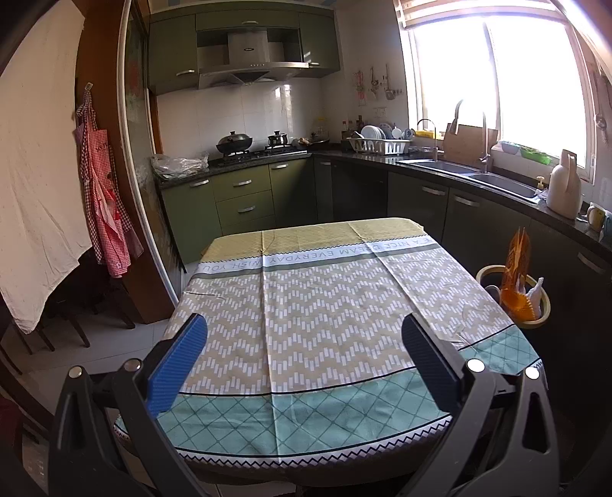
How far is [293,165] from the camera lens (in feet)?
6.24

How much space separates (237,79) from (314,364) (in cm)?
225.4

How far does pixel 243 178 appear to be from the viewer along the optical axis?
1.79 m

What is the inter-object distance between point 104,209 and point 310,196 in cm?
164.7

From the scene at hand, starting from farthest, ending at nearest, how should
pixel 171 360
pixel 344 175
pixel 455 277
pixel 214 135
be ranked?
1. pixel 214 135
2. pixel 344 175
3. pixel 455 277
4. pixel 171 360

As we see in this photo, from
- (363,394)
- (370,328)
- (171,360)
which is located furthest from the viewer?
(370,328)

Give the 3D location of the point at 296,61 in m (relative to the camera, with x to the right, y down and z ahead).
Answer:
(-0.047, -1.788, 1.663)

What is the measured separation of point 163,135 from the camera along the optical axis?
1.76 meters

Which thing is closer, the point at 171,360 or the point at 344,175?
the point at 171,360

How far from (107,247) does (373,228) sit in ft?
4.04

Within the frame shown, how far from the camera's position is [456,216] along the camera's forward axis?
847mm

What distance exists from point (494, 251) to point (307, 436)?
937 millimetres

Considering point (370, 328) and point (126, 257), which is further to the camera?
point (126, 257)

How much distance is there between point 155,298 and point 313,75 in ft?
8.14

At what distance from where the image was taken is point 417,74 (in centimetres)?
127.7

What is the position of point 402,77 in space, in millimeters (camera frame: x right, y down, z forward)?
(784, -1350, 1307)

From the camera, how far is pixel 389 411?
7.90 inches

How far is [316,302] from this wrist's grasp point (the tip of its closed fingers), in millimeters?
260

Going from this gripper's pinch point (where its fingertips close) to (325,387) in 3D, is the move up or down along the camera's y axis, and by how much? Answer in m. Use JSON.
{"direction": "down", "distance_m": 0.125}

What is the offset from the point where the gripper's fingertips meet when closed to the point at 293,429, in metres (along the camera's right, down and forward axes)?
(-0.008, 0.154, 0.066)

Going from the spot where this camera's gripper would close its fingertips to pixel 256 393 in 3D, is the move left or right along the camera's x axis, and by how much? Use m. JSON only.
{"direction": "left", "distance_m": 0.053}

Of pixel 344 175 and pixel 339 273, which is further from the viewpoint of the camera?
pixel 344 175

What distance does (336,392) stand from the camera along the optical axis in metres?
0.23

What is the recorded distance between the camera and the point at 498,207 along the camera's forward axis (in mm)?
633

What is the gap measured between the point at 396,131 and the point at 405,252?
143.3 cm

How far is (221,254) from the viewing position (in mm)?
566

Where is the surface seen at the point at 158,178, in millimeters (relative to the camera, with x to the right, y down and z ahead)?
(-1086, -563, 1490)
